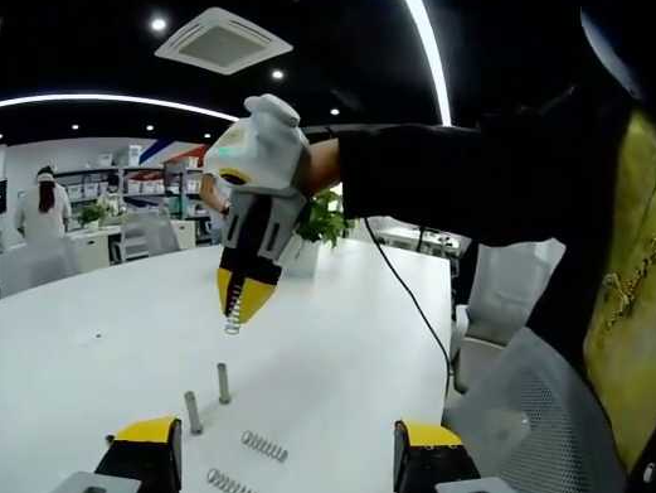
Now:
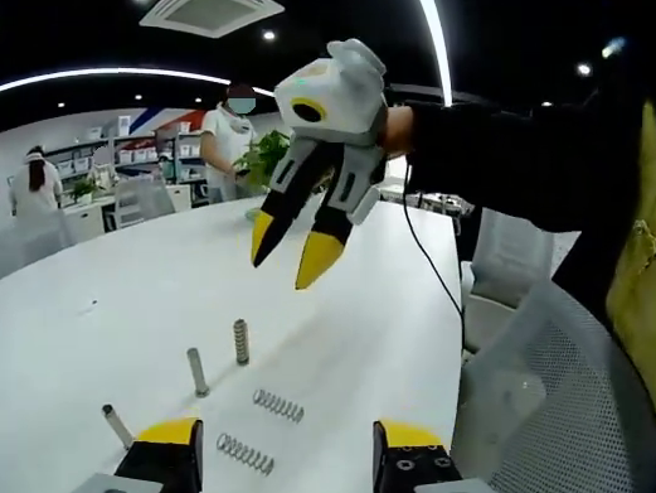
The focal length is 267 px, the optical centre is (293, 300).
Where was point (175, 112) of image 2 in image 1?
[184, 146]
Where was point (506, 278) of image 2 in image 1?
[503, 317]
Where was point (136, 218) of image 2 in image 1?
[141, 251]
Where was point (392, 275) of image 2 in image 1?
[384, 322]
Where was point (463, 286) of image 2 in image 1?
[457, 329]
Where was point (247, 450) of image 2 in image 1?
[234, 484]
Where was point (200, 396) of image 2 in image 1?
[195, 434]
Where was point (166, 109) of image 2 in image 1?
[176, 142]
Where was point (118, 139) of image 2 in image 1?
[128, 168]
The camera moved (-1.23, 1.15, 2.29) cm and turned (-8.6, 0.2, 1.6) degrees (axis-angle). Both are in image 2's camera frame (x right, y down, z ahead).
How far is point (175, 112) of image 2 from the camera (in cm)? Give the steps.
Same point in image 1: (184, 146)
Lens distortion: too large to triangulate
Depth ≈ 415.0 cm
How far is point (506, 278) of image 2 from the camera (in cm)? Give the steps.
Same point in image 1: (503, 317)
Lens distortion: too large to triangulate
Depth ≈ 98.2 cm
